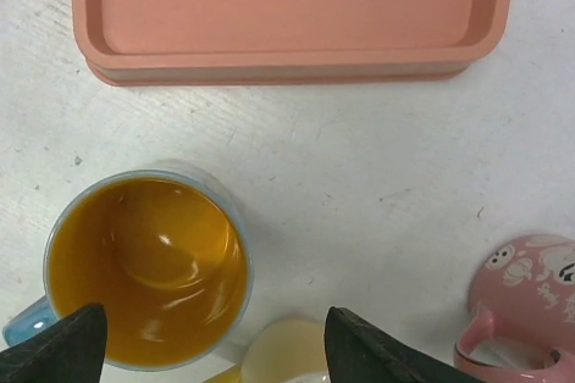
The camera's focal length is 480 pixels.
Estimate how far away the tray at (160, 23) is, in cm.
24.8
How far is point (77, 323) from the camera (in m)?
0.121
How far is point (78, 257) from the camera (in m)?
0.221
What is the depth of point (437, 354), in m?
0.327
